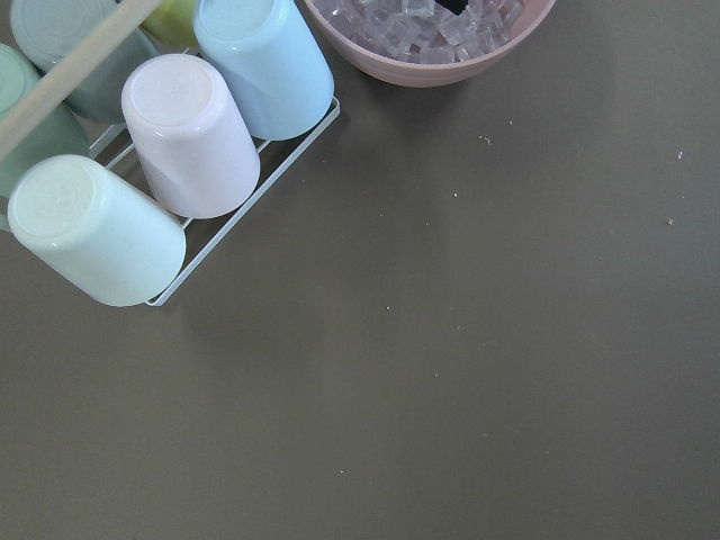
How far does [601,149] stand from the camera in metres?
0.444

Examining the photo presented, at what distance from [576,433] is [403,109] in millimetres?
301

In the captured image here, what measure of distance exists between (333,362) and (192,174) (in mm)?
190

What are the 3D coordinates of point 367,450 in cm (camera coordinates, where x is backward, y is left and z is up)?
(-41.3, -0.5, -14.0)

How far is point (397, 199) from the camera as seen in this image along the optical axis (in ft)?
1.436

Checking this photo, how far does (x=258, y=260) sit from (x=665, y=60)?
0.392 meters

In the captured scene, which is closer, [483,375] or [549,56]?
[483,375]

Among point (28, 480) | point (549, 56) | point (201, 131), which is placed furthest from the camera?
point (549, 56)

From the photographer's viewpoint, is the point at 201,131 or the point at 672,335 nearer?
the point at 201,131

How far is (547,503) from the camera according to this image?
0.409m

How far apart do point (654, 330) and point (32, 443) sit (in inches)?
19.96

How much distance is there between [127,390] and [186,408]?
49mm

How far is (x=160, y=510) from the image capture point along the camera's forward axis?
407mm

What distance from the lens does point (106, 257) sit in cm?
28.9

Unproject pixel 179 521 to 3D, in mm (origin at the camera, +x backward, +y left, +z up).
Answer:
(-406, 141, -193)

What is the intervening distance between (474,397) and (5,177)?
35.9cm

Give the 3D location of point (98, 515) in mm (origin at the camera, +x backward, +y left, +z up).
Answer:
(-406, 204, -189)

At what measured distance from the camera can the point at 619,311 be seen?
428 mm

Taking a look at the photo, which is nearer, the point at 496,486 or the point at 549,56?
the point at 496,486

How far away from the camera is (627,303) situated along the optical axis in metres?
0.428

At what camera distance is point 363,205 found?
0.437 meters

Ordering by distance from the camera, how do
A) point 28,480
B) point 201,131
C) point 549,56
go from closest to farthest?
1. point 201,131
2. point 28,480
3. point 549,56

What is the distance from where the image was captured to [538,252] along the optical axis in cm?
43.3
